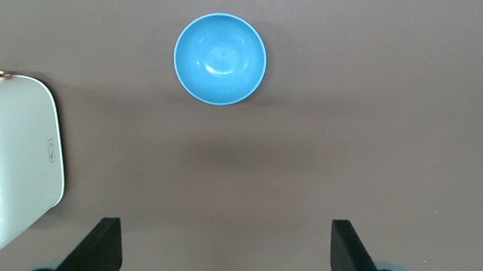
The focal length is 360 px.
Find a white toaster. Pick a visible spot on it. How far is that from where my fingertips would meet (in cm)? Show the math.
Where the fingertips would meet: at (227, 227), depth: about 16.4 cm
White toaster: at (6, 144), depth: about 46.4 cm
Forward = object depth - fingertip depth = 46.4 - 16.4 = 30.0 cm
Right of the fingertips: about -30.9 cm
Down from the fingertips: about 0.6 cm
Total distance = sqrt(forward^2 + right^2 + down^2) = sqrt(30.0^2 + (-30.9)^2 + 0.6^2) = 43.1 cm
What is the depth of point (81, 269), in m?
0.115
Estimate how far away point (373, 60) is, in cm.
56.8
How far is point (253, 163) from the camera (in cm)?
60.3
